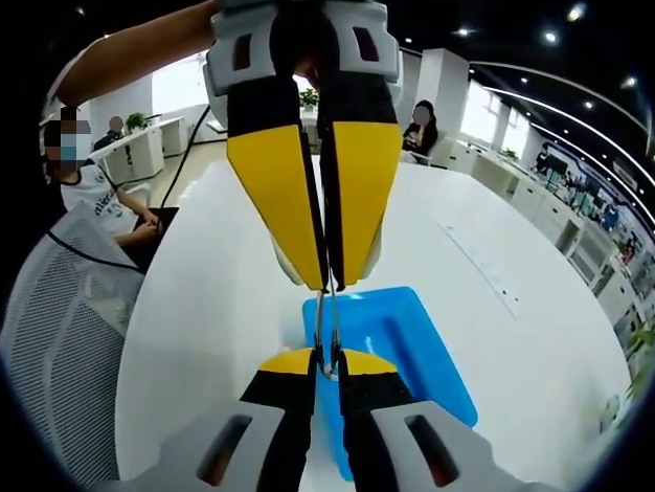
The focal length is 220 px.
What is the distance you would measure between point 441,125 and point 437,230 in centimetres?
430.6

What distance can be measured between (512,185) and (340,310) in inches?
124.54

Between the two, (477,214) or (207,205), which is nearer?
(207,205)

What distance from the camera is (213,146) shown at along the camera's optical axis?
3602 millimetres

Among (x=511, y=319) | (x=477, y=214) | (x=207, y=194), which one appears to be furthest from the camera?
(x=477, y=214)

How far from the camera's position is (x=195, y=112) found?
3.129 metres

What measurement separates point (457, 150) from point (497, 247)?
314.3 cm

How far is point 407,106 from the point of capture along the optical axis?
3525mm

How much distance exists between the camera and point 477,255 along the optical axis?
38.2cm

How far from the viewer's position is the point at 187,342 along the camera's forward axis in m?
0.195

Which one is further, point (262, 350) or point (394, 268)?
point (394, 268)

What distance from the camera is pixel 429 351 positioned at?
0.186 metres

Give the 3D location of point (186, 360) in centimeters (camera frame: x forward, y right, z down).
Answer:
(17.8, -15.1, 12.1)

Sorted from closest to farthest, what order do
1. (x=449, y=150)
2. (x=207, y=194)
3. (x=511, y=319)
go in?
(x=511, y=319)
(x=207, y=194)
(x=449, y=150)

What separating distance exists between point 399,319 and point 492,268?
10.85 inches

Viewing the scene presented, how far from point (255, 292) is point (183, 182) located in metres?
2.712

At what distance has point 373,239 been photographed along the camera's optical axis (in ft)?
0.203

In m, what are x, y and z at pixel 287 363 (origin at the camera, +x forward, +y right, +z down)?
(0.087, -0.018, 0.052)

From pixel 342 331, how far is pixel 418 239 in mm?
253

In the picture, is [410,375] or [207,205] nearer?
[410,375]

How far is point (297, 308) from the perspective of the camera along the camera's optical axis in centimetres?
25.7

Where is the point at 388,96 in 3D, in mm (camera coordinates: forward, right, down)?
(58, 20, -49)

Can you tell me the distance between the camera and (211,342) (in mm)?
203
